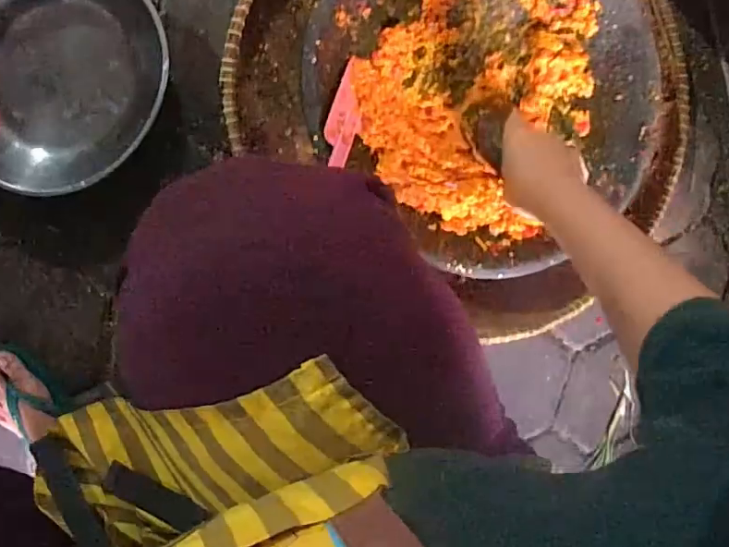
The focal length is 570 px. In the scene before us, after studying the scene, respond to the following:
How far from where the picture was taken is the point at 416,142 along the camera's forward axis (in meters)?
0.56

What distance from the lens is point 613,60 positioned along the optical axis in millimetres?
569

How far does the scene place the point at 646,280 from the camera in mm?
374

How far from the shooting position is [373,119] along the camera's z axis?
0.54 metres

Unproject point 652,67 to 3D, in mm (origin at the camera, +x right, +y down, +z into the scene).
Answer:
(332, -228, 558)

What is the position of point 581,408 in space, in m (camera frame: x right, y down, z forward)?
(0.321, 0.202, 0.781)

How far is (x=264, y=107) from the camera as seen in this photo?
0.56m

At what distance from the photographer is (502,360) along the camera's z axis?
733 mm

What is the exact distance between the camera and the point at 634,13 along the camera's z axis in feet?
1.76

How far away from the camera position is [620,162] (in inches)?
23.46

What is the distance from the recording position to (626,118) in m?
0.58
